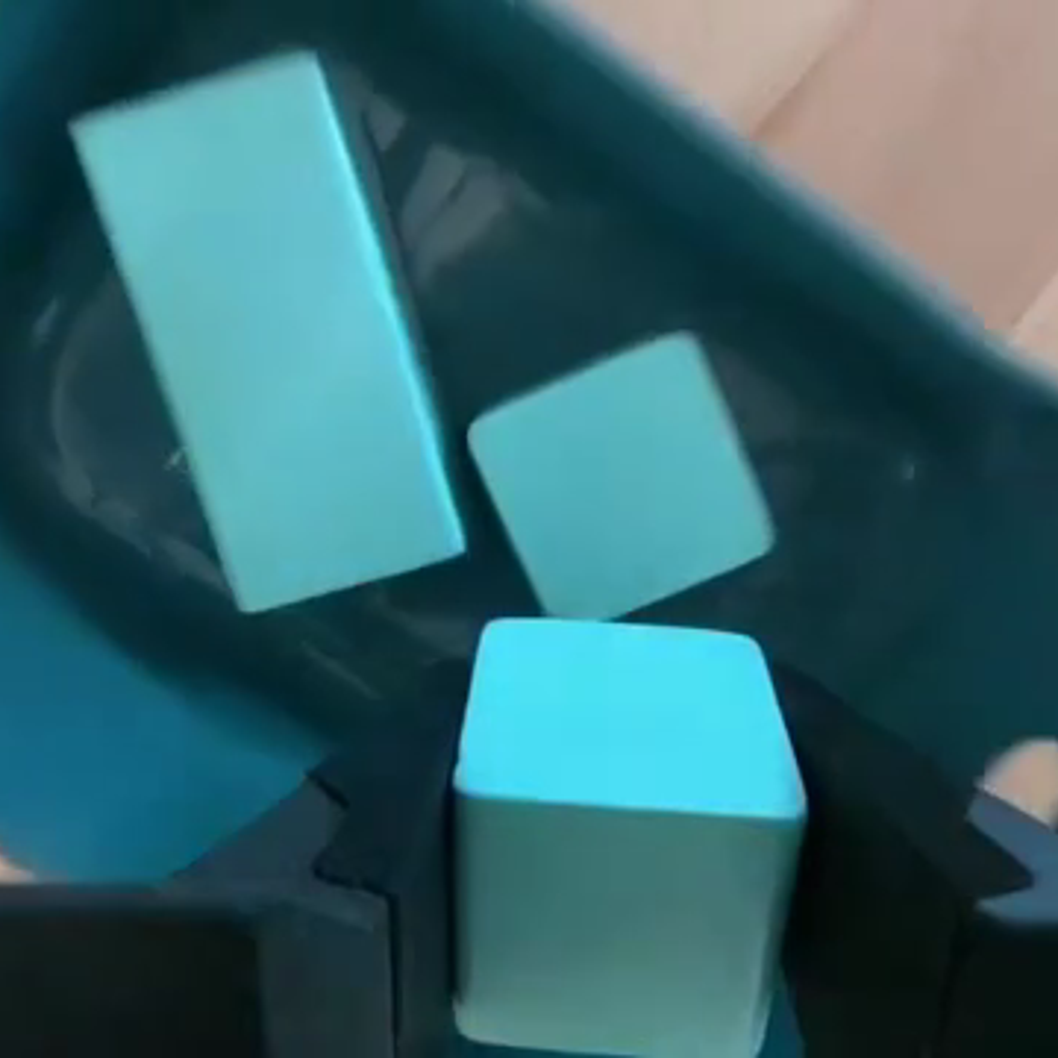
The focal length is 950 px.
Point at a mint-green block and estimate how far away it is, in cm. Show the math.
Location: (609, 454)
Edge pixels: (511, 531), (735, 436)
Span in the image = √((735 - 511)² + (531 - 436)²) = 243 px
Actual span ≈ 2.9 cm
Depth = focal length × actual span / span in the image = 950 × 2.9 / 243 = 11.3 cm
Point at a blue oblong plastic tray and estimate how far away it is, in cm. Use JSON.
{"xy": [1021, 583], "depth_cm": 13.0}
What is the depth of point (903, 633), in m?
0.148
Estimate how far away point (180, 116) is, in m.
0.103
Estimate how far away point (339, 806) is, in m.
0.070
